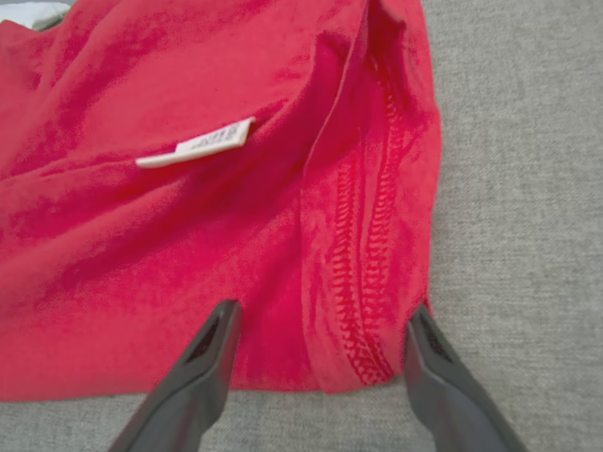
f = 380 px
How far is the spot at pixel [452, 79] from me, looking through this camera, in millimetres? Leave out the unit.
142

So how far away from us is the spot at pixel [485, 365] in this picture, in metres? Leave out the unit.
0.092

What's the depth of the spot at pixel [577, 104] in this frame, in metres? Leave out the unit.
0.122

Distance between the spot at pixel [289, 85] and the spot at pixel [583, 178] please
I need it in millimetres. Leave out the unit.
104

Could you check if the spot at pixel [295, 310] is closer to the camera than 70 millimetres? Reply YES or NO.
NO

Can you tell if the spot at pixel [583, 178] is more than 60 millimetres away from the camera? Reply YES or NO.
YES

